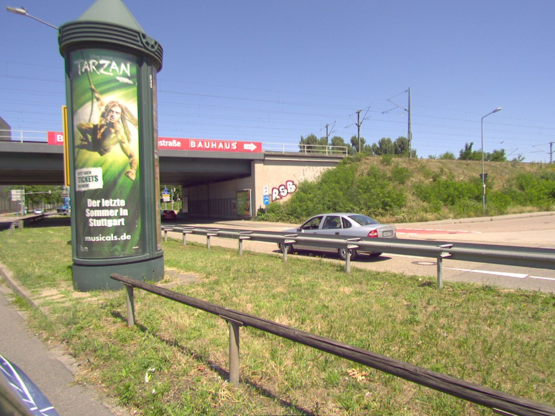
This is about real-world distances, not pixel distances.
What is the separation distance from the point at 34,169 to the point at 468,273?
33.7 meters

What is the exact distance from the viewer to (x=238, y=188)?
128 feet

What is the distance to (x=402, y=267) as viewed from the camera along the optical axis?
8923 mm

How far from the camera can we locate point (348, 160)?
38111 millimetres

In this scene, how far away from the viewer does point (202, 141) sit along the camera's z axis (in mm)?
32990

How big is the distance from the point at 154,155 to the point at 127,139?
0.51m

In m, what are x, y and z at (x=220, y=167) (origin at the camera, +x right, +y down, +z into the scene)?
(-5.79, -4.00, 35.72)

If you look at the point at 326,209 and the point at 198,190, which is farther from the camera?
the point at 198,190

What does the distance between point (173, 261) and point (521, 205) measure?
38.1 m

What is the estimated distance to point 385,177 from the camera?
1327 inches

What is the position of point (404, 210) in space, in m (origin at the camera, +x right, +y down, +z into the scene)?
(10.68, 0.22, 28.59)

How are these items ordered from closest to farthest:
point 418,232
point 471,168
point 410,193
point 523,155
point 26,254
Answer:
1. point 418,232
2. point 26,254
3. point 410,193
4. point 471,168
5. point 523,155

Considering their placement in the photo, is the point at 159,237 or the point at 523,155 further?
the point at 523,155

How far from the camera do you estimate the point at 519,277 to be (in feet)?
23.4

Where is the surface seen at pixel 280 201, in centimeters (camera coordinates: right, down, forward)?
(30, -65, 3586)

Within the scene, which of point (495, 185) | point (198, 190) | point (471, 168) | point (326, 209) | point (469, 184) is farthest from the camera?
point (198, 190)

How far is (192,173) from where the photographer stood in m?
35.4

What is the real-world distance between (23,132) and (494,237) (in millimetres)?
33441

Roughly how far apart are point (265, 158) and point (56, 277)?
28.9 m

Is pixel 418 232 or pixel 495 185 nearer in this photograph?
pixel 418 232

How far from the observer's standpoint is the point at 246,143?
34478mm

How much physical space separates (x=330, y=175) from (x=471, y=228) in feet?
48.1

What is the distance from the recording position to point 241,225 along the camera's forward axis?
32.6 metres
